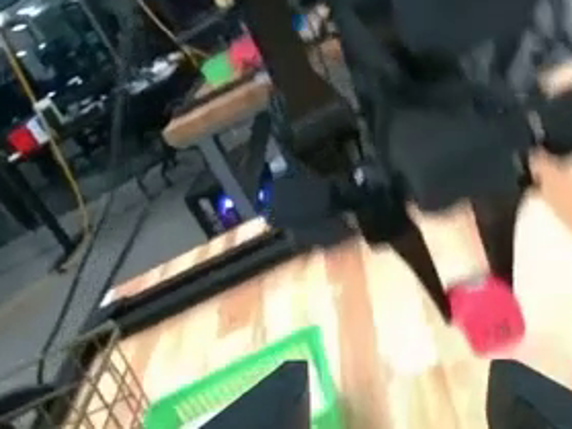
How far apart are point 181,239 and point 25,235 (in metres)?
1.922

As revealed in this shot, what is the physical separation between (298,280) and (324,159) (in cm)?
13.4

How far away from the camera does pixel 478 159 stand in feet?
0.994

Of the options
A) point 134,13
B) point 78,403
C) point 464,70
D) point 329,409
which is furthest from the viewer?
point 134,13

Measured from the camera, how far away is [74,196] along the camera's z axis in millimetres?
4955

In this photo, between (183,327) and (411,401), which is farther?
(183,327)

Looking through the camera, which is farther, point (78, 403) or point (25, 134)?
point (25, 134)

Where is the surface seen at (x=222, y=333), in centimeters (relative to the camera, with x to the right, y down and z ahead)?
(-6.7, 12.8, 71.3)

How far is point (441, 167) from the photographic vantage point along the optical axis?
1.001 ft

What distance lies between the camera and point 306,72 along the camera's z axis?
0.672m

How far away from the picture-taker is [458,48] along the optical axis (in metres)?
0.275

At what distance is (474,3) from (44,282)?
4.515 m

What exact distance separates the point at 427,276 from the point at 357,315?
22.5 centimetres

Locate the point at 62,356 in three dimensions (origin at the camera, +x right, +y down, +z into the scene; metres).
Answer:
(-0.268, 0.172, 0.813)

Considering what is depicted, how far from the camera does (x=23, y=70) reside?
15.453 feet

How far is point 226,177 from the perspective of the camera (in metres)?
2.190

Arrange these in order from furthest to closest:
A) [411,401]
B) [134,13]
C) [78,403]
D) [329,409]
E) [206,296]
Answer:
[134,13] → [206,296] → [78,403] → [411,401] → [329,409]

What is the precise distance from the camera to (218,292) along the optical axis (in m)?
0.808

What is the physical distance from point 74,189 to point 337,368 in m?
4.658

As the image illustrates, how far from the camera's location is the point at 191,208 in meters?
2.931

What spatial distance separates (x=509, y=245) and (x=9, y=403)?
1.934 ft

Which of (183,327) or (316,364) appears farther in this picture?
(183,327)

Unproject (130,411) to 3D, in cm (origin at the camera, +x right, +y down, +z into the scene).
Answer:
(-15.2, 19.4, 65.3)
